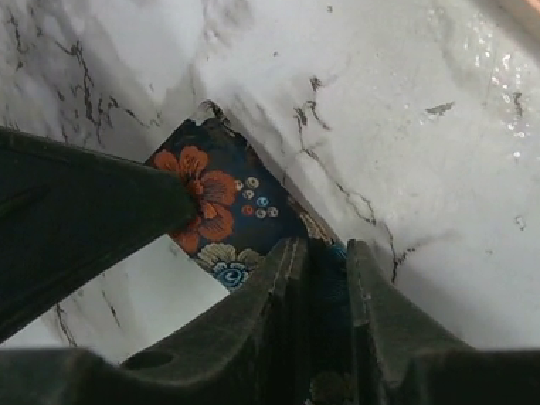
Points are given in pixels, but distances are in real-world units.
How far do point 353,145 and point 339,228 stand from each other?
2.3cm

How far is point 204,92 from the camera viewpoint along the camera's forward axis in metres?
0.173

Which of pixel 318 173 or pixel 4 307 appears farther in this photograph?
pixel 318 173

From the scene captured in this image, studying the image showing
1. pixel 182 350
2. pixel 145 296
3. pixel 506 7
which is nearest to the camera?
pixel 182 350

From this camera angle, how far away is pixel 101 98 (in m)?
0.194

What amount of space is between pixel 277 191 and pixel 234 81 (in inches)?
1.48

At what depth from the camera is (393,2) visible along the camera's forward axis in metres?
0.140

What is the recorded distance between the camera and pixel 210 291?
17.8 cm

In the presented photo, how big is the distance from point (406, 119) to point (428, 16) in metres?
0.027

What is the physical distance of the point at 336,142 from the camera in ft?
0.498

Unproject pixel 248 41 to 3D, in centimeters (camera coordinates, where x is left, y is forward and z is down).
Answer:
(0.6, 16.3, -4.7)

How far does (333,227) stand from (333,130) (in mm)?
27

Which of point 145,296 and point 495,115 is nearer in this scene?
point 495,115

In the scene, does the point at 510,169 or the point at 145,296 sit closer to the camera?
the point at 510,169

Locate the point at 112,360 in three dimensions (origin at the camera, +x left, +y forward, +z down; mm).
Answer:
(53, 202, 54)

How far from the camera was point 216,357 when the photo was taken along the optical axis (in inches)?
2.98

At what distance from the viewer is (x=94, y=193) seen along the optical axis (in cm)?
13.7

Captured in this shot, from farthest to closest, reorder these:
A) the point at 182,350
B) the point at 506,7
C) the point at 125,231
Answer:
the point at 125,231 → the point at 506,7 → the point at 182,350

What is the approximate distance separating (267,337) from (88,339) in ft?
0.459

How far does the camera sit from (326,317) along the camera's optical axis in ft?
0.454

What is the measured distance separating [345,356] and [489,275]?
0.041 m

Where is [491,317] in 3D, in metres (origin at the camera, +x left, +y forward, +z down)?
(-0.056, 0.135, 0.029)

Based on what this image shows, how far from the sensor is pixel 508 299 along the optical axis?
5.20 inches
